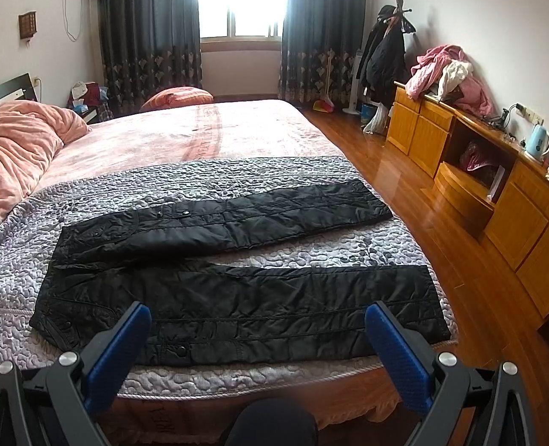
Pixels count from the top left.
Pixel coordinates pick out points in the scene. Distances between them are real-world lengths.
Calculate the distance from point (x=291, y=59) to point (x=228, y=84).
35.3 inches
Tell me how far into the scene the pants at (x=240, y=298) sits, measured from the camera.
19.5 inches
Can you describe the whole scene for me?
This is a bedroom with a large bed covered in pink and grey patterned bedding, on which a dark garment is spread out. Daylight comes through a window between dark curtains at the back. Along the right, wooden cabinets hold a heap of clothes and other odds and ends above a shiny wooden floor.
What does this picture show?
A pair of dark padded pants is laid out on a bed in a bedroom, with two blue-padded gripper arms reaching in from the bottom of the view.
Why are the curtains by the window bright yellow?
They aren't yellow; they're dark.
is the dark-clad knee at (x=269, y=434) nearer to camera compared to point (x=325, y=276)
yes
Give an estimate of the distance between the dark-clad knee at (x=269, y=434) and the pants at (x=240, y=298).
10.6 inches
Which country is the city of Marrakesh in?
Marrakesh is in Morocco.
